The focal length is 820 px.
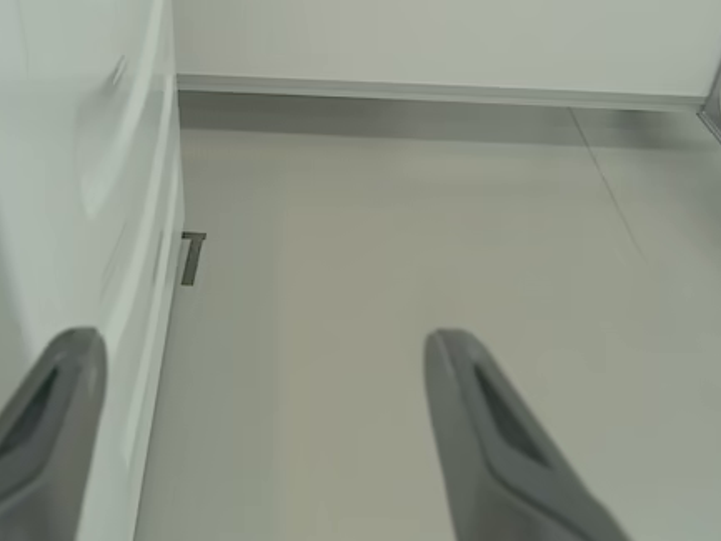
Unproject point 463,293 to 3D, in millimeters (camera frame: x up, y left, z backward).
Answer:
(-20, -85, -725)

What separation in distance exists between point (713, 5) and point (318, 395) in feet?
1.814

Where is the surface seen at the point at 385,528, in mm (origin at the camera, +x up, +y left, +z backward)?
(-165, -15, -532)

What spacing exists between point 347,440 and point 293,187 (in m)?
0.325

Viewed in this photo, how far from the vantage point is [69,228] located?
31.7 centimetres

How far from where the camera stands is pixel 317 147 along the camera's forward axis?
89.3 centimetres

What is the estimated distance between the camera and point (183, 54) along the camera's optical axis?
827 mm

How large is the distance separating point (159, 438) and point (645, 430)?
0.350 metres

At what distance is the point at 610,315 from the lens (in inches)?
28.59

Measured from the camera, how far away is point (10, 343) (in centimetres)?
26.8

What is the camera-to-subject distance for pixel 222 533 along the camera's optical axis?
513 millimetres

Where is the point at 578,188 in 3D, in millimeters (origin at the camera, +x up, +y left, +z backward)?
(82, -216, -875)

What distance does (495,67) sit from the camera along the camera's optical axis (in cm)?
87.0

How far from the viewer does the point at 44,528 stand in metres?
0.075

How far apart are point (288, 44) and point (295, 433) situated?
0.427 m

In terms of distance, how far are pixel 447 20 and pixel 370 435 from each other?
1.445ft

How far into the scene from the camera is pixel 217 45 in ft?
2.713

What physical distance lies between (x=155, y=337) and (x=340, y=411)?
14.5 cm
